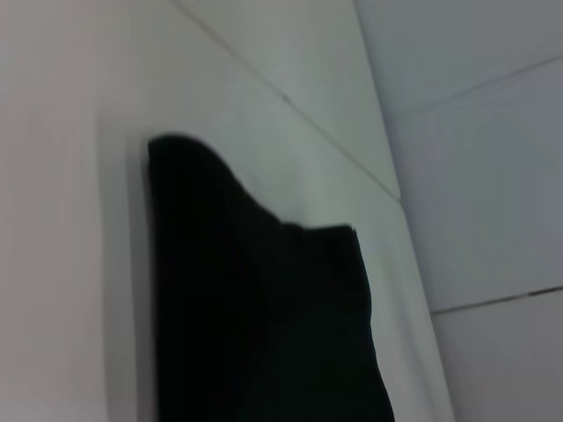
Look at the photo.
depth from camera for the surface at (x=471, y=47)
(in cm) Roughly is fine. Don't use digits. Answer: ninety-five centimetres
How far does the camera sit from the surface at (x=48, y=202), in cm? Roughly is fine. Don't use digits. Answer: twenty-four centimetres
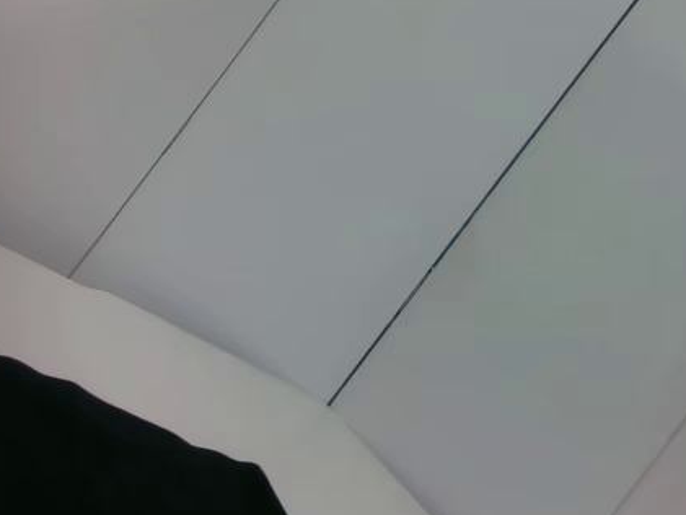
depth from camera for the panelled wall located at (x=501, y=79)
(in cm) Roughly is fine. Don't use digits. Answer: one hundred sixteen centimetres
How far does the camera sit from the surface at (x=549, y=61), in cm? Roughly is fine. Don't use digits. Answer: one hundred seventeen centimetres
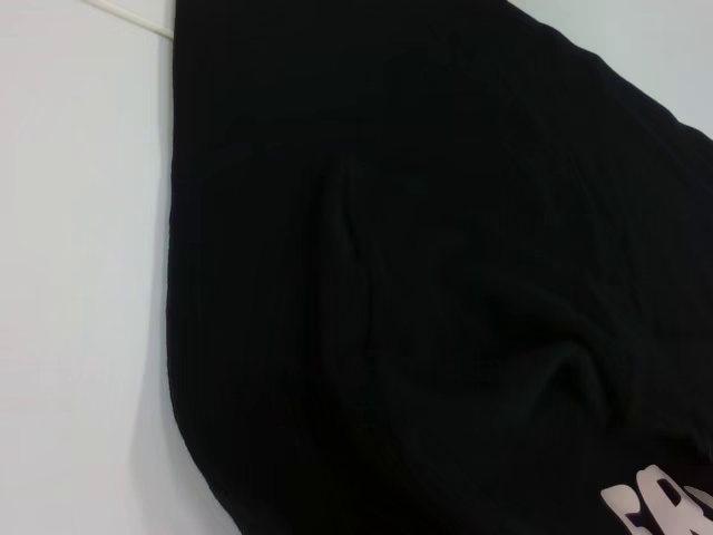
depth from camera for the black shirt located at (x=423, y=280)
(in cm) Roughly is fine. Don't use digits. Answer: twenty-nine centimetres
How far does the camera sit from the surface at (x=417, y=227), in cm? Roughly is fine. Don't use digits. Answer: thirty-one centimetres
